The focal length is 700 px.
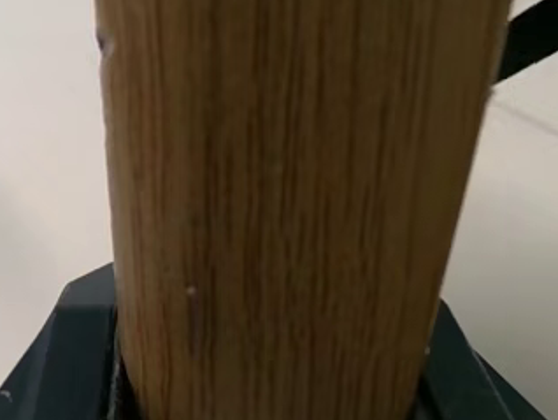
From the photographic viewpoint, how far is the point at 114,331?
0.224ft

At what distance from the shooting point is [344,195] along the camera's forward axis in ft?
0.184

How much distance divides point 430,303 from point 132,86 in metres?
0.031

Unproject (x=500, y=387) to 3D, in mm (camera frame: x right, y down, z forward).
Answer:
(20, 17, 69)

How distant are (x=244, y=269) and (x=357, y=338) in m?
0.012

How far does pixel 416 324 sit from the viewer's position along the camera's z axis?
0.062m

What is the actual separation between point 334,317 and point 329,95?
0.019 m

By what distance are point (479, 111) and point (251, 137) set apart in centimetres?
1.8

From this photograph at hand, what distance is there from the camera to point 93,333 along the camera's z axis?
0.066m

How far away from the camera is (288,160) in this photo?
0.179 ft

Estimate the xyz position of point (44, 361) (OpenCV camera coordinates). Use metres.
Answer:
(-0.022, 0.014, 0.062)

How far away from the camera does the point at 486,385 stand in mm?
68

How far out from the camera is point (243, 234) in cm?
5.6

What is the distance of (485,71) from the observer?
56 millimetres

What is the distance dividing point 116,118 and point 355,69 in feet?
0.062

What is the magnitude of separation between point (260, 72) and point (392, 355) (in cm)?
2.7

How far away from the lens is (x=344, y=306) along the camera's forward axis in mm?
60

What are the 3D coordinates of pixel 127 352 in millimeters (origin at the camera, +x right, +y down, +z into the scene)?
(-14, 13, 62)
